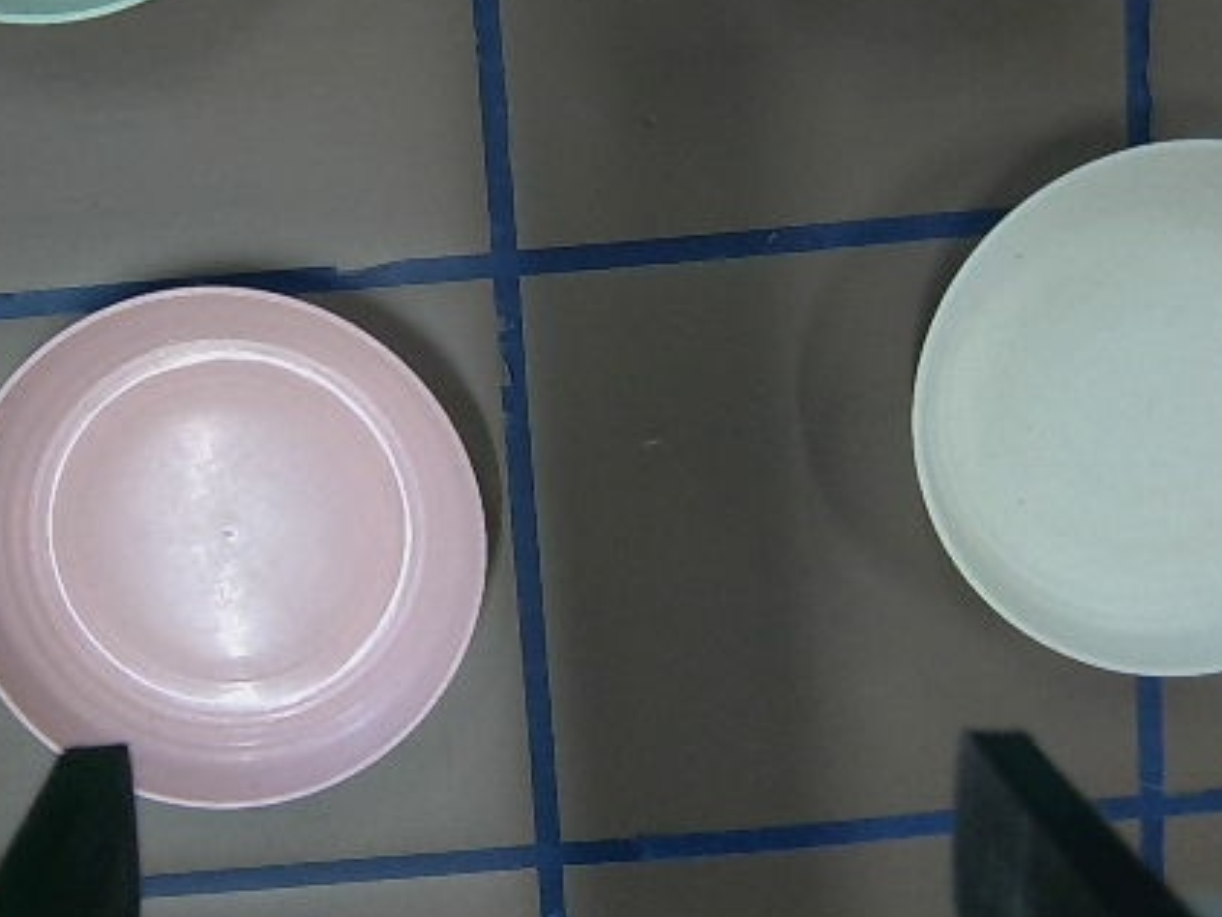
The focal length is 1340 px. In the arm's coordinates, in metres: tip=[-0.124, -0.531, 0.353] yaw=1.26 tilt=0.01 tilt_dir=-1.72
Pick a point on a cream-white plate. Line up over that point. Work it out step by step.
Cream-white plate: pixel (1136, 355)
Going straight down, the gripper lands at: (475, 332)
Error right in the image ≈ 0.254 m
Error up in the image ≈ -0.011 m
Image right, in the arm's axes = (cos(yaw), sin(yaw)) = (cos(1.26), sin(1.26)) = (0.306, 0.952)
Image up, in the arm's axes = (-sin(yaw), cos(yaw)) = (-0.952, 0.306)
Move = error right · image right + error up · image up = 0.254 · (0.306, 0.952) + (-0.011) · (-0.952, 0.306) = (0.088, 0.238) m
New position = tip + move = (-0.124, -0.531) + (0.088, 0.238) = (-0.036, -0.293) m
Length of the move = √(0.088² + 0.238²) = 0.254 m
Lined up before the move (within 0.02 m)? 0.254 ≥ 0.02, so no
